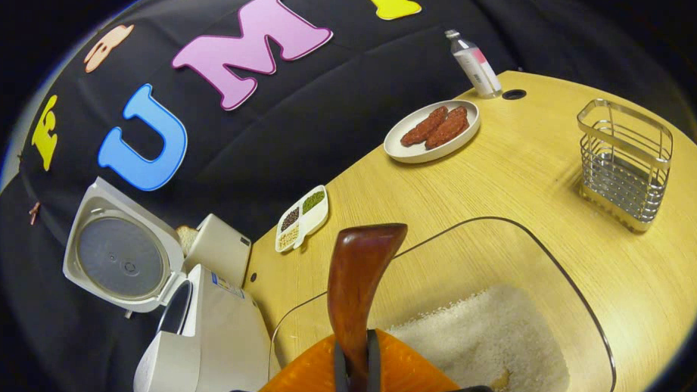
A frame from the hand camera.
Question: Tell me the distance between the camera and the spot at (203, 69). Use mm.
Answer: 466mm.

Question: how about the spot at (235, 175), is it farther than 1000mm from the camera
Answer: No.

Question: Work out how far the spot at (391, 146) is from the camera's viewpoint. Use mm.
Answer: 479mm.

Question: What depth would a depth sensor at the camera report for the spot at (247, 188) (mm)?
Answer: 662mm.

